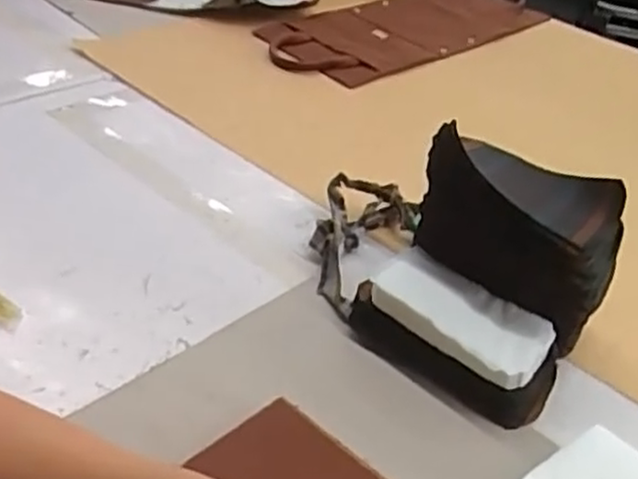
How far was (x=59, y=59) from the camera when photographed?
1.043m

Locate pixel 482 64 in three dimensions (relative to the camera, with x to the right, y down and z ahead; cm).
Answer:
(26.6, -28.5, 116.4)

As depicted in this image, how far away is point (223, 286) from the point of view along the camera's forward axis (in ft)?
2.208

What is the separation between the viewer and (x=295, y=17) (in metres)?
1.205

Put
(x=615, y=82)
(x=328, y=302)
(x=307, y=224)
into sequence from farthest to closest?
(x=615, y=82)
(x=307, y=224)
(x=328, y=302)

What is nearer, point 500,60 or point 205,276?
point 205,276

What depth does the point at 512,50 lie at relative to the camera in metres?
1.201

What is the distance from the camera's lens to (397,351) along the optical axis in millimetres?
612

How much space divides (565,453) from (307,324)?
0.800ft

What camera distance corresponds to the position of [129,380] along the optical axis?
0.570 m

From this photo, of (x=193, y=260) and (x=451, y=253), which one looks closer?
(x=451, y=253)

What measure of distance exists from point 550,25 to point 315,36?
434 mm

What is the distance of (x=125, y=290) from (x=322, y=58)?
60.2 cm

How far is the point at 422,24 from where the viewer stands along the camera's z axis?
1221mm

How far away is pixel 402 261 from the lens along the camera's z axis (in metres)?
0.636

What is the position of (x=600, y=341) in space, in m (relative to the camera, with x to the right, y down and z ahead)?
(0.256, 0.092, 0.645)

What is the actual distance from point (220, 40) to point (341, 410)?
0.766 m

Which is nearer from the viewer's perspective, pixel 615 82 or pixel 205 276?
pixel 205 276

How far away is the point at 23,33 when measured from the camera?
44.63 inches

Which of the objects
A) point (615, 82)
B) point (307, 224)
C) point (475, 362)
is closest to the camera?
point (475, 362)

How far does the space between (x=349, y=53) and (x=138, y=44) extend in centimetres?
33.9

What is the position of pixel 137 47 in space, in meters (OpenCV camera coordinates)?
(-0.288, -0.305, 1.166)

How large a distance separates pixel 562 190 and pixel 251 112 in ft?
2.094
